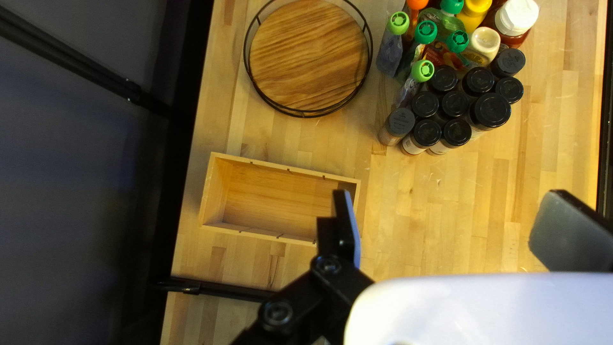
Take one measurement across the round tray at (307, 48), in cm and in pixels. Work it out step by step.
Actual size: about 24.7 cm
Edges: (243, 58), (372, 58)
Size in the image = 372 - 243 = 129 px
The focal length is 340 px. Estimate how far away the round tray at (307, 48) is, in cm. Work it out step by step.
Distance from the camera = focal length * actual size / size in the image = 340 * 24.7 / 129 = 65.1 cm
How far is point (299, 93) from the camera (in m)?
0.636
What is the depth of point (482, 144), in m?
0.628
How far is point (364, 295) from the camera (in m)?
0.079
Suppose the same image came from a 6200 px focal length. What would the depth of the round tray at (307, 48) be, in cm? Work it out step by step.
Distance from the camera = focal length * actual size / size in the image = 6200 * 24.7 / 129 = 1187.1 cm
